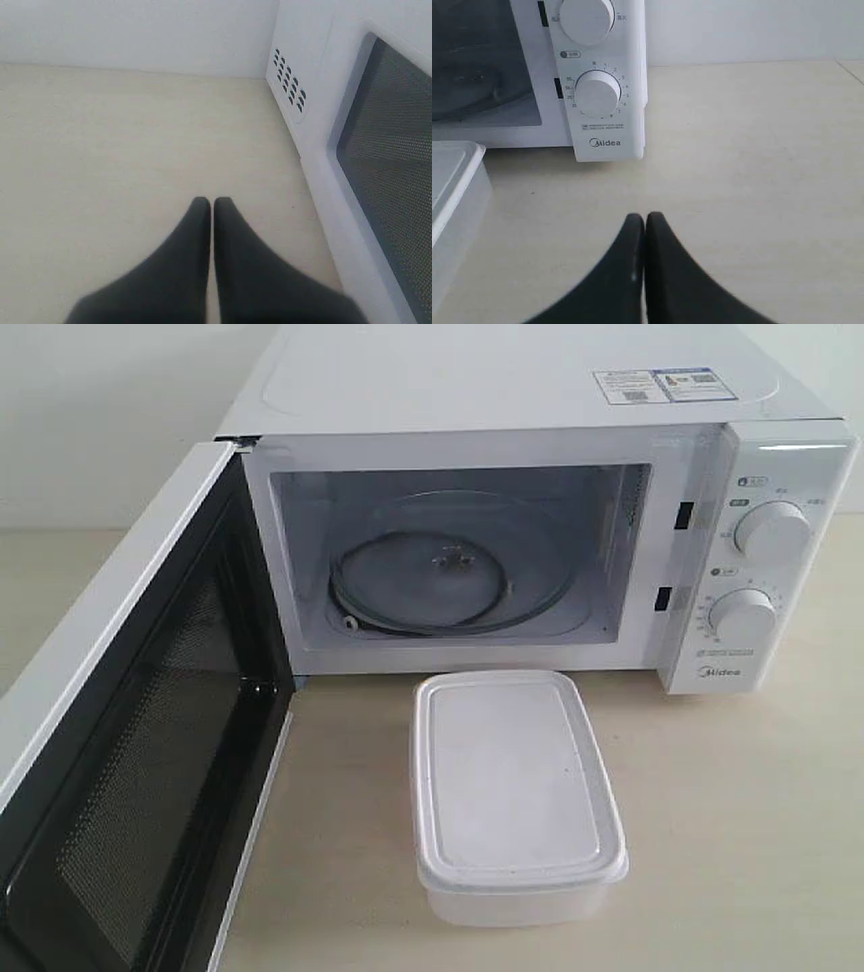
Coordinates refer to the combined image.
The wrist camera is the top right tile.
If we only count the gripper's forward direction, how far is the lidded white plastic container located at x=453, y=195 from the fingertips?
6.5 in
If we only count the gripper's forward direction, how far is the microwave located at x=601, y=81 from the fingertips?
8.8 in
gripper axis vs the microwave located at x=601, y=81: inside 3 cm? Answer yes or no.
no
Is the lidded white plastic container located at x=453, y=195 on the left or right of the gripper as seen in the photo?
left
